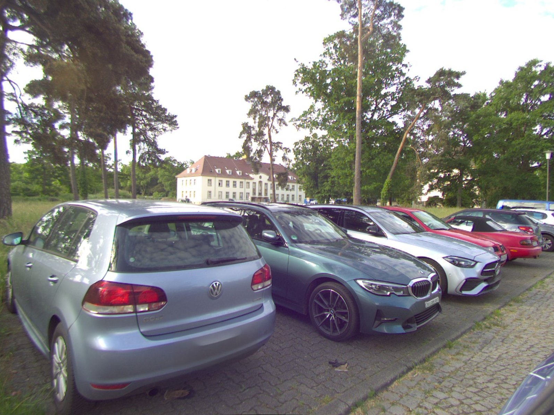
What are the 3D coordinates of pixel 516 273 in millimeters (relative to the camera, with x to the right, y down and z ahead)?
(5467, 1460, 8097)

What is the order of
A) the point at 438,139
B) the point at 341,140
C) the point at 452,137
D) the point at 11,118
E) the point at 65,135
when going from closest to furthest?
the point at 65,135
the point at 11,118
the point at 438,139
the point at 341,140
the point at 452,137

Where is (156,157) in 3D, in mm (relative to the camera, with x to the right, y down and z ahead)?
(-16773, -6684, 47099)

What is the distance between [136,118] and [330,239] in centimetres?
578

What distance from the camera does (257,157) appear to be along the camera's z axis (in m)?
61.7

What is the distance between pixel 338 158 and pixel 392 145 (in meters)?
8.53

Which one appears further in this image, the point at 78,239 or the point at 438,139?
the point at 438,139

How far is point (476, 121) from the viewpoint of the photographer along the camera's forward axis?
57.9 m

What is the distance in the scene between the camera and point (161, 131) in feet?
160

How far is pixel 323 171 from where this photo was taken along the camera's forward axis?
77.3 meters

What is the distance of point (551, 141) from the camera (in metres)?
55.8

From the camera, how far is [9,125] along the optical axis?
8.68m

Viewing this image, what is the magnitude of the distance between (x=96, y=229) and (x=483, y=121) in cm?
6184

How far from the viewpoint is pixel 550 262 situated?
32.1 feet

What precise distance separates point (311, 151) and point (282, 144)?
19949 mm

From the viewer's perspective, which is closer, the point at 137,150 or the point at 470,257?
the point at 470,257

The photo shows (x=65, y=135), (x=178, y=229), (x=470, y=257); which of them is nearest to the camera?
(x=178, y=229)

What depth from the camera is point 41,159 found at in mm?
8437

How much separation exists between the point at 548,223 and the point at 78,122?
1546 centimetres

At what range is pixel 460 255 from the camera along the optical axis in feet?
18.5

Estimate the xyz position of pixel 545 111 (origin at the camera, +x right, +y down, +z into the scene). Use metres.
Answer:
(47.71, -16.40, 62.82)

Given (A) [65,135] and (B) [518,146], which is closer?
(A) [65,135]

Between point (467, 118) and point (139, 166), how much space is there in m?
53.2
